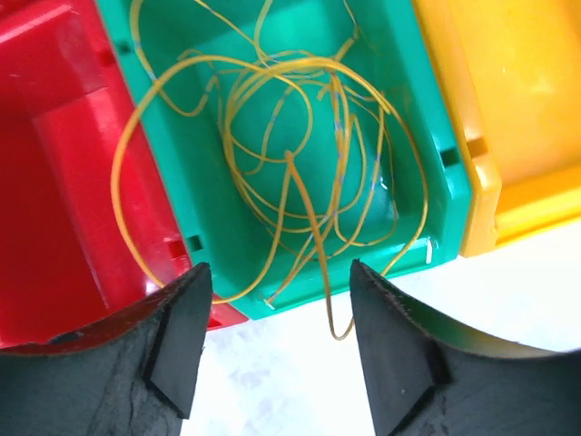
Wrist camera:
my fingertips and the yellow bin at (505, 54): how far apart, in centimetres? 17.9 cm
